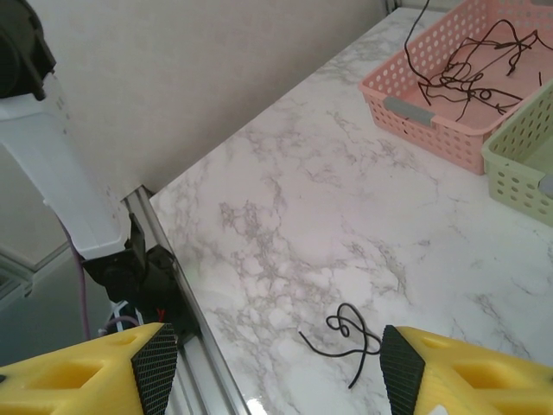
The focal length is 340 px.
The Euclidean distance from the gripper fingertips to the pink basket at (400,110) is 0.42 m.
I need to move sideways to line up with the green basket at (507,149), and the move is 0.25 m right.
The forward offset of the green basket at (507,149) from the gripper's fingertips along the gripper's axis is 0.30 m.
